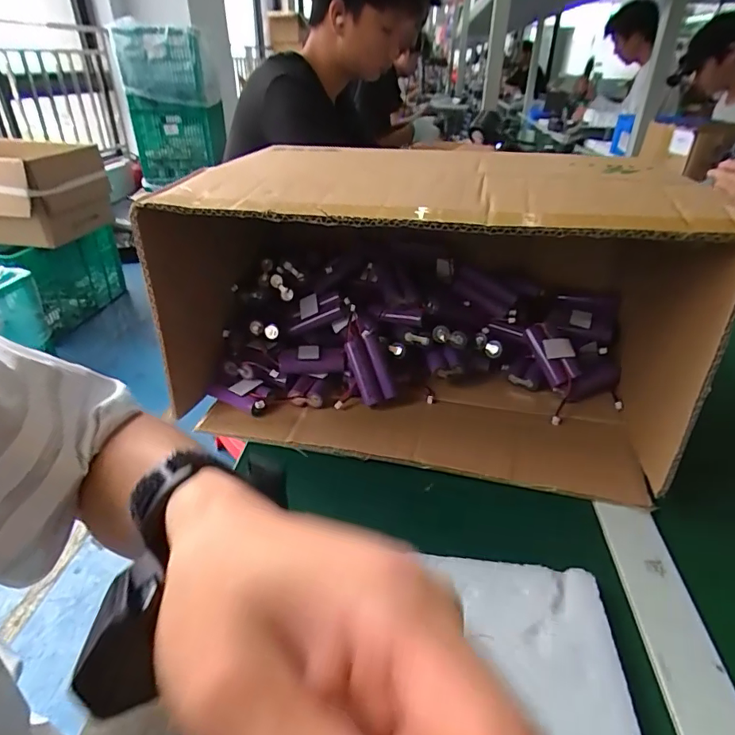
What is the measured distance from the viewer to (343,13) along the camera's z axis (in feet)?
3.055

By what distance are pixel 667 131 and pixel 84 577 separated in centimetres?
178.7

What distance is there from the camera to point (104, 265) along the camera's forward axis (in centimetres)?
241.3

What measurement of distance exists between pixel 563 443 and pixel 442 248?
253 mm

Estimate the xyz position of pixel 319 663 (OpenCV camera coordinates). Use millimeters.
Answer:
(-11, 65, 109)

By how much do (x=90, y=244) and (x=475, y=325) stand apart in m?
2.386

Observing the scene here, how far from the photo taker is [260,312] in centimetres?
52.5

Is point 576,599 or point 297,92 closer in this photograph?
point 576,599

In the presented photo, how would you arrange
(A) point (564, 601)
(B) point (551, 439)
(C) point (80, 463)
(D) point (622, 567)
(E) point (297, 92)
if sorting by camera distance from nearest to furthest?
(C) point (80, 463) < (A) point (564, 601) < (D) point (622, 567) < (B) point (551, 439) < (E) point (297, 92)

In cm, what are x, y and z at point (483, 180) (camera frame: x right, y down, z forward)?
(9.5, -15.2, 40.1)

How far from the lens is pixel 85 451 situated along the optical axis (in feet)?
0.917

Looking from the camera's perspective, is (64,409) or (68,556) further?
(68,556)

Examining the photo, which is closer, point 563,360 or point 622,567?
point 622,567

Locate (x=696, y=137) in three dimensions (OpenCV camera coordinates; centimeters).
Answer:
(81.9, -57.2, 122.5)

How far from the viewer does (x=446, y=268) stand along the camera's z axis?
59.0cm

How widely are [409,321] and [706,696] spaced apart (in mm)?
365

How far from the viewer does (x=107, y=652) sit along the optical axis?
16.6cm

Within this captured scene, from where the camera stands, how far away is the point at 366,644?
10.1cm

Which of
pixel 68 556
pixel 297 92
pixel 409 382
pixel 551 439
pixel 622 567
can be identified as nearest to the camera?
pixel 622 567

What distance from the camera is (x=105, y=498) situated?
27.6 cm

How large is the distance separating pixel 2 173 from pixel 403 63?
5.931 ft

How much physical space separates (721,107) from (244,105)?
178.6cm

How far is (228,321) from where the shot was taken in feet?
1.733
